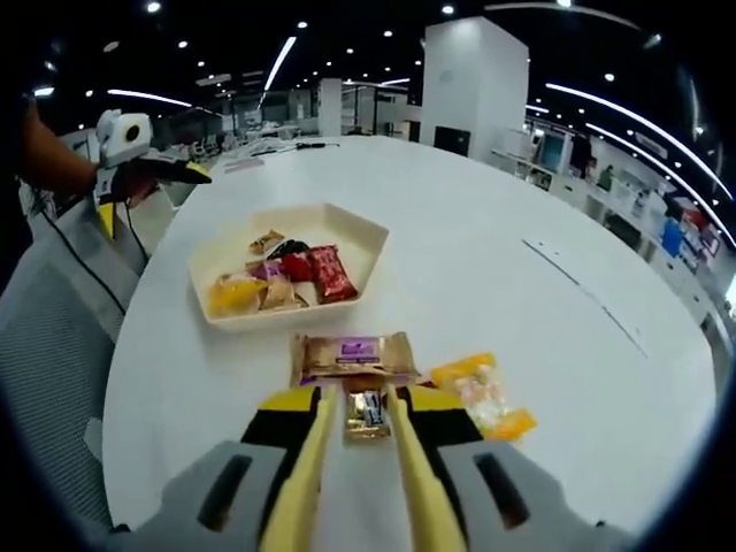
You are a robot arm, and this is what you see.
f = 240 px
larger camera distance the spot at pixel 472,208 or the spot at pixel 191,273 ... spot at pixel 472,208
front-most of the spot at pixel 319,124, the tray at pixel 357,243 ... tray at pixel 357,243
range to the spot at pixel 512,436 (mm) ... 108
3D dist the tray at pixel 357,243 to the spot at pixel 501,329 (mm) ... 184
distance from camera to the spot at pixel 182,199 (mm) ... 1049
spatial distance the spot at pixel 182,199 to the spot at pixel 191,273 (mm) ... 1312
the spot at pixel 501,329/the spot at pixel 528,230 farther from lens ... spot at pixel 528,230
